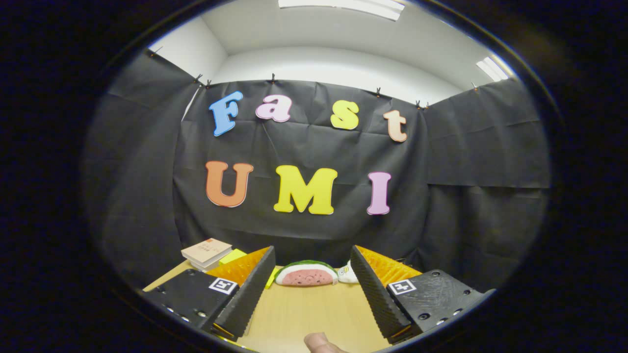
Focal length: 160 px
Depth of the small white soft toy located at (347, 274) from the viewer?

~622 mm

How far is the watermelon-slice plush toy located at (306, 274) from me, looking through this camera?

~577 mm

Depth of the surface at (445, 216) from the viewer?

~782 mm

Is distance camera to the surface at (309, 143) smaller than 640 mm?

No

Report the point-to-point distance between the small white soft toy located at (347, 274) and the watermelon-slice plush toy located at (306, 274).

~204 mm

